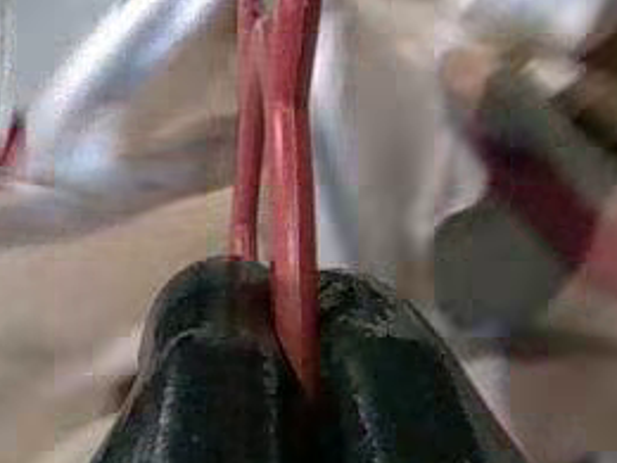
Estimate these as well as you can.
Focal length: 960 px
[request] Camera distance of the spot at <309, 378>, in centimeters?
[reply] 8 centimeters
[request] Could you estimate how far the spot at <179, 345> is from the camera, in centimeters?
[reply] 7 centimeters
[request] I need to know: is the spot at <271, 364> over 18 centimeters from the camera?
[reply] no
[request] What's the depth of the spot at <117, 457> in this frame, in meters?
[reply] 0.07 meters
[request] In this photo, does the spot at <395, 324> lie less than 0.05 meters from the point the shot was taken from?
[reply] no
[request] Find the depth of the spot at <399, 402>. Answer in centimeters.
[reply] 7 centimeters
